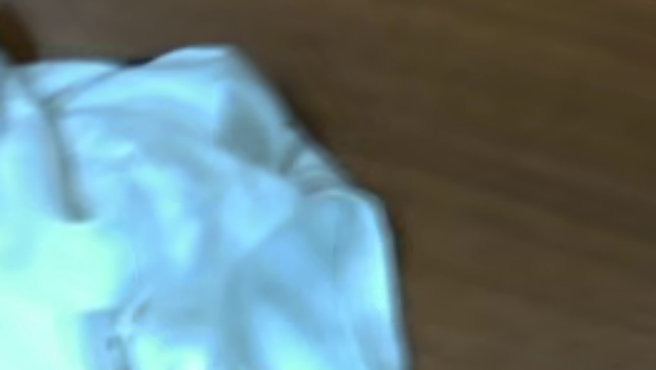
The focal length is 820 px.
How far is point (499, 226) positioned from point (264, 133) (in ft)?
0.306

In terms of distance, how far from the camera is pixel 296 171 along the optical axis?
0.303m

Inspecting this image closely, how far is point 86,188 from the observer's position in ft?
0.988

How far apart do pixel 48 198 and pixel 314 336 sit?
0.111m

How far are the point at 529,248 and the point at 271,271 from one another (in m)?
0.095

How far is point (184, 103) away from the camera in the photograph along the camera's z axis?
1.002 ft

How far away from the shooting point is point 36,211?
0.298 metres

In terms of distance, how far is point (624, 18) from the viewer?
1.048ft

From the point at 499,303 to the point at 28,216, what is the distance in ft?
0.580

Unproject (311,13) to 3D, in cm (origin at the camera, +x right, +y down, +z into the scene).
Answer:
(-0.7, -6.6, 32.2)

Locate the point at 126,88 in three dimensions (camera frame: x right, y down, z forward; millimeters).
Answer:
(-77, -36, 309)

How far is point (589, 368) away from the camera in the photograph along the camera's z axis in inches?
11.47

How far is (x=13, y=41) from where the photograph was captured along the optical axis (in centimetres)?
32.1

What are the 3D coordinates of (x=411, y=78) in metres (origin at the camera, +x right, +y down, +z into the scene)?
(0.031, -0.040, 0.315)

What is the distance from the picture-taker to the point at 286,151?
11.98 inches

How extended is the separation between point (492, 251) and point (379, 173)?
50 mm

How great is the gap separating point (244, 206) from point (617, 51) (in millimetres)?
152

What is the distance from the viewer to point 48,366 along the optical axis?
0.292 m
